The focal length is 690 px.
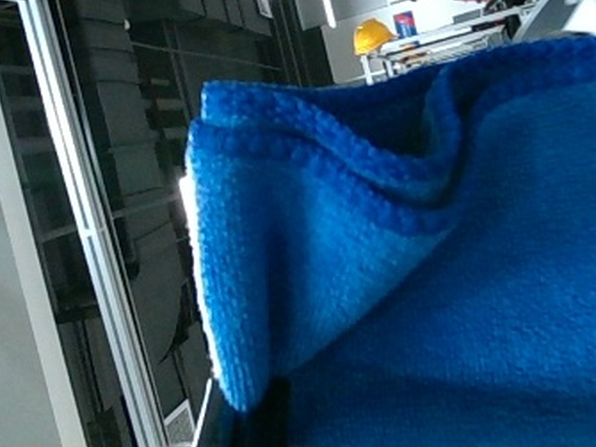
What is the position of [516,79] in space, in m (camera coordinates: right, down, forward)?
(0.067, -0.044, 0.207)

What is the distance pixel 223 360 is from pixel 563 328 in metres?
0.089

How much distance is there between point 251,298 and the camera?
0.192 m

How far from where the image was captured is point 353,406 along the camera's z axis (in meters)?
0.174

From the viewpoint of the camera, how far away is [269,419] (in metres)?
0.142

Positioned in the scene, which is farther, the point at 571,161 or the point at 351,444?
the point at 571,161

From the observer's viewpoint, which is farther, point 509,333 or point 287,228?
point 287,228

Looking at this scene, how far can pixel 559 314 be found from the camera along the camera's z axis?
0.561 ft

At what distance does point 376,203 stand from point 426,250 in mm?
21

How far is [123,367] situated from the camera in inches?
52.43

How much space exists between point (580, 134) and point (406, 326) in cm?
8.3

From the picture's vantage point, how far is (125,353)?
52.16 inches

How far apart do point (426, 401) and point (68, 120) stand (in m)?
1.197

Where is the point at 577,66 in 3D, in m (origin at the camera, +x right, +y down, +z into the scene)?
(0.084, -0.047, 0.205)

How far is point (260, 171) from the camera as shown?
0.191 metres

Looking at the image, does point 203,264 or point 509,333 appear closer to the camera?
point 509,333

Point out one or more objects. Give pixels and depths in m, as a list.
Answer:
- towel (557, 323): 0.171 m

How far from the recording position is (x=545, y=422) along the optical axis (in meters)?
0.167
